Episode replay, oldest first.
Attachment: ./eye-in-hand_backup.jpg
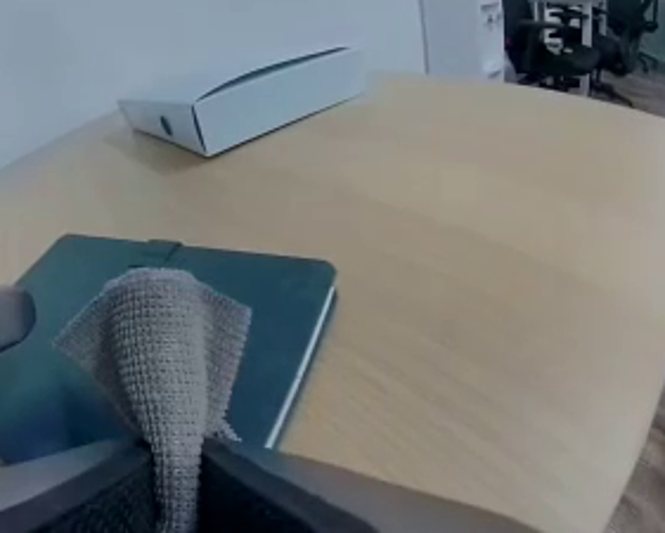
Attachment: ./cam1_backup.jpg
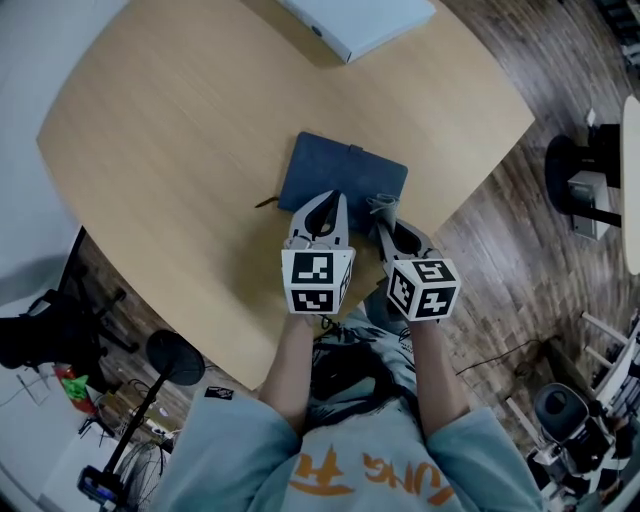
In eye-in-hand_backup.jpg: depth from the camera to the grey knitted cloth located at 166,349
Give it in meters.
0.094 m
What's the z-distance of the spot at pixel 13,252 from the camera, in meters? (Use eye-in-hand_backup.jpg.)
0.255 m
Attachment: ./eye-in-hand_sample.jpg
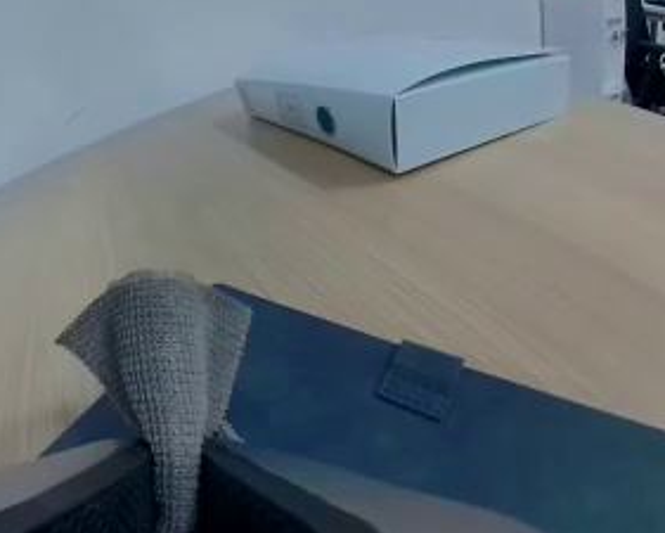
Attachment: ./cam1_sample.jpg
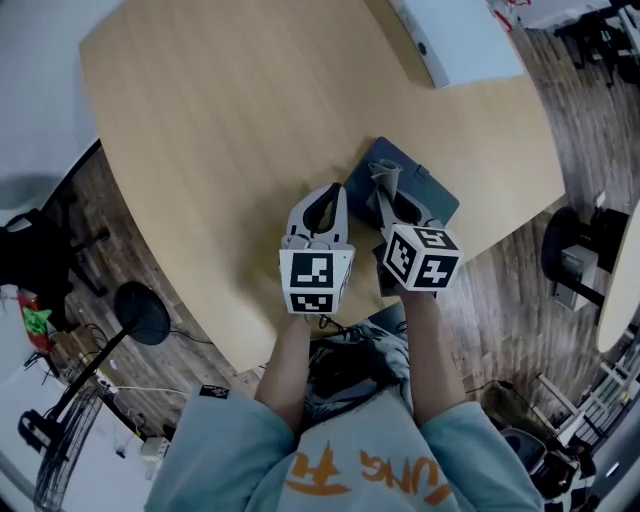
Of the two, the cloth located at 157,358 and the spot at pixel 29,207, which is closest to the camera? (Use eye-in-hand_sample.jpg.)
the cloth located at 157,358
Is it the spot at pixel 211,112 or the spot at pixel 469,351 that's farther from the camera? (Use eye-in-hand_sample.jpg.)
the spot at pixel 211,112
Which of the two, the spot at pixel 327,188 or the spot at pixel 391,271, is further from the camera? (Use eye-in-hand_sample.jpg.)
the spot at pixel 327,188
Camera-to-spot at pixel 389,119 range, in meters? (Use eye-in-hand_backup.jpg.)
0.379 m
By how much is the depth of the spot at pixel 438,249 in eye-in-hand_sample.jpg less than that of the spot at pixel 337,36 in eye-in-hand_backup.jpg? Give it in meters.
1.090 m
